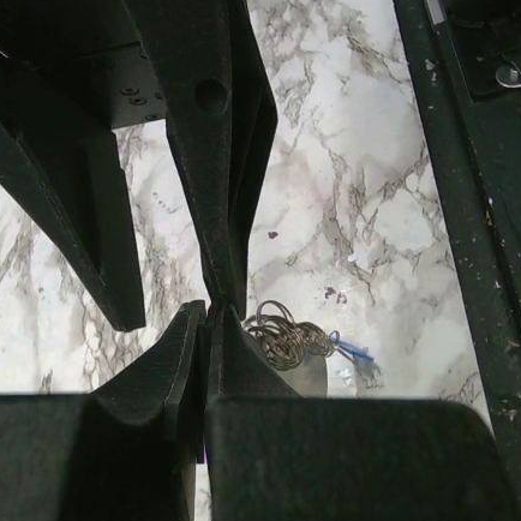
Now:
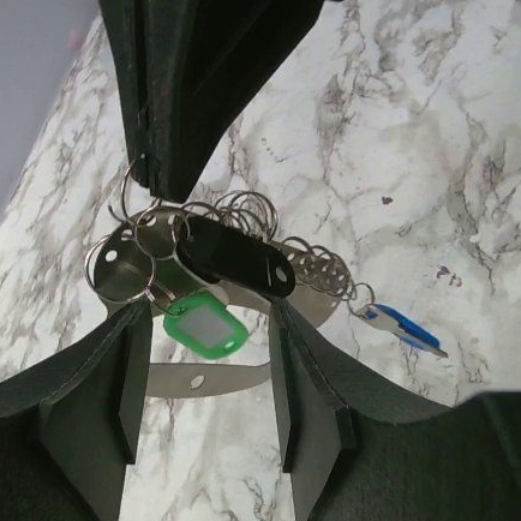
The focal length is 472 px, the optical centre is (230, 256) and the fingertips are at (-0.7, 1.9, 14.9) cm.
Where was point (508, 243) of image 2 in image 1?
[379, 257]
